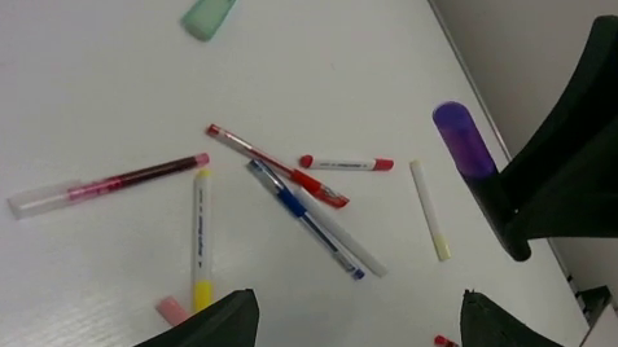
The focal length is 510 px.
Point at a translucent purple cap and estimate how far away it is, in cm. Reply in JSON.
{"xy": [454, 121], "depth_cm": 22.9}
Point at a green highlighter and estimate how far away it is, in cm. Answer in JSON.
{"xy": [206, 17], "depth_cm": 45.1}
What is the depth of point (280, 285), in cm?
42.7
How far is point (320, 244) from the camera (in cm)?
46.9
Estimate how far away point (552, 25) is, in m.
0.760
